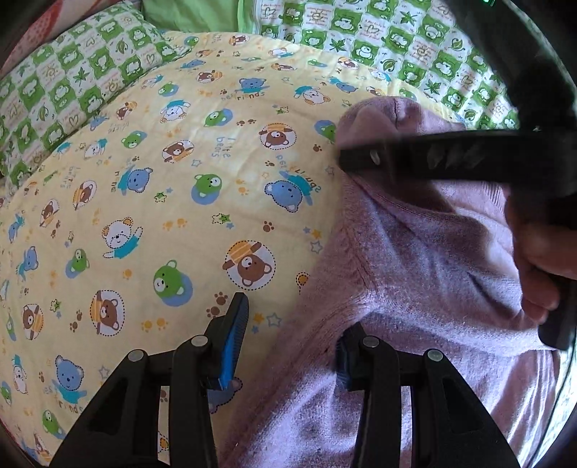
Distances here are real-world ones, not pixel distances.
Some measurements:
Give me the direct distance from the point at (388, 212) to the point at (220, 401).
0.155 m
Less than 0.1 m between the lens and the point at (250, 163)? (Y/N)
N
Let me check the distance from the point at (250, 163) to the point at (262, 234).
0.064 m
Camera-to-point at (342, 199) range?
0.157 m
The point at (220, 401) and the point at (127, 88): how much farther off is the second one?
0.101 m
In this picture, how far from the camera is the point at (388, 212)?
0.135 m
